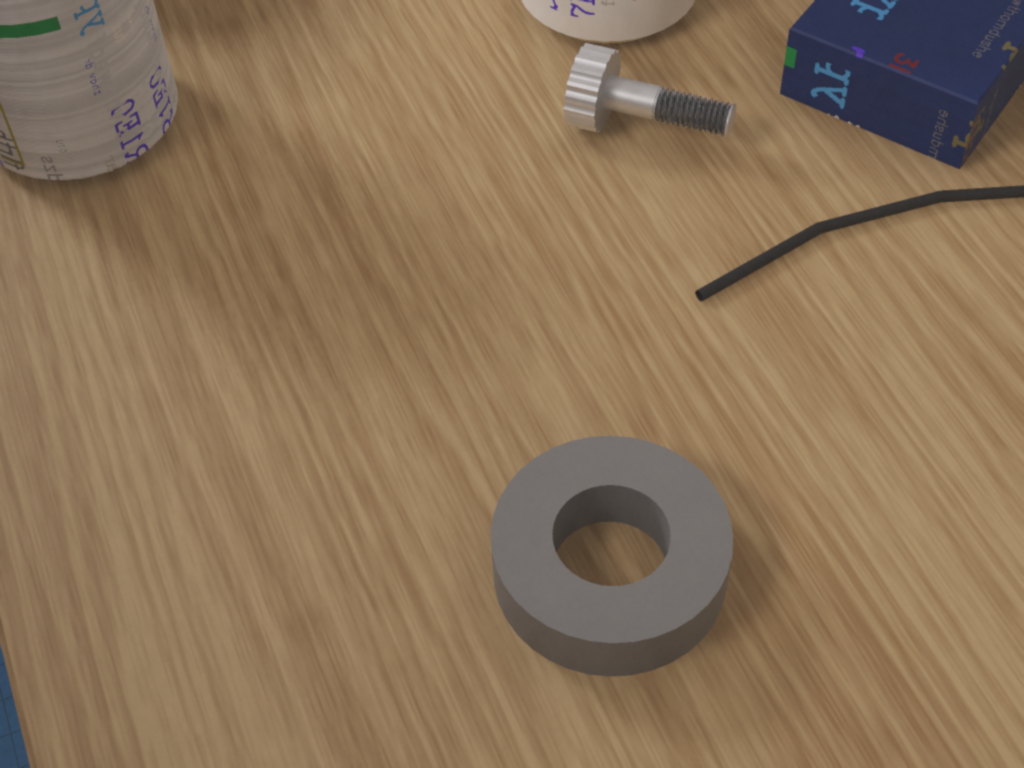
Prompt: Now find how far the bolt located at <634, 98> is from the point at <655, 653>. Tell me briefly.
Response: 0.204m

Prompt: The bolt located at <634, 98> and the point at <574, 498>: which one is nearer to the camera? Answer in a sentence.
Response: The point at <574, 498> is closer.

Prompt: In this picture, how far from the camera is the point at <99, 116>? Tell me briefly.
Response: Maybe 0.505m.

Prompt: Give me the depth of the point at <948, 82>. Tell me briefly.
Response: Somewhere near 0.502m.

